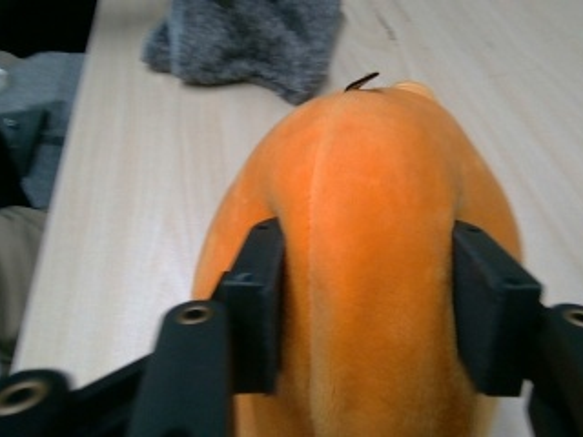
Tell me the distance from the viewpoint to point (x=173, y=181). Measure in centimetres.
25.8 centimetres from the camera.
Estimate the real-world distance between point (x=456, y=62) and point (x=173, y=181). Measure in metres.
roughly 0.243 metres
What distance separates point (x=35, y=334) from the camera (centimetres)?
Maybe 20.3 centimetres.
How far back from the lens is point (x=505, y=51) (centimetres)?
32.4 centimetres or so.
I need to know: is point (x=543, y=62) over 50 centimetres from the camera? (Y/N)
N
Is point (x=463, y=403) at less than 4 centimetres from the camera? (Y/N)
N
